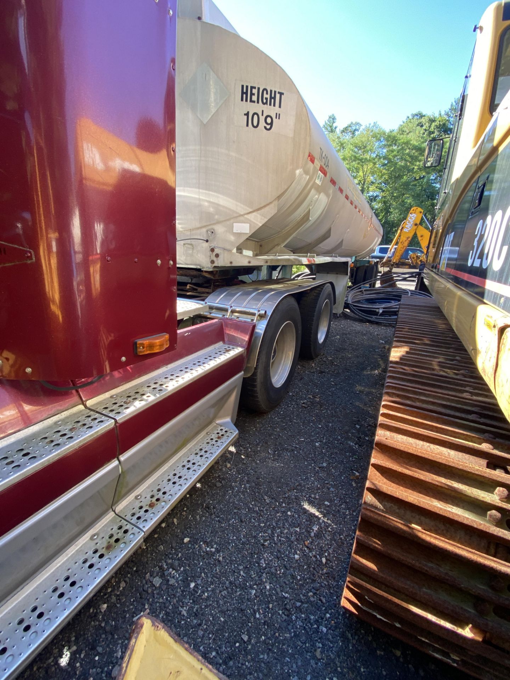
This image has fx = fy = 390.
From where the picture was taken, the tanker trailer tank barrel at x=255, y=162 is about 2.71 m away.
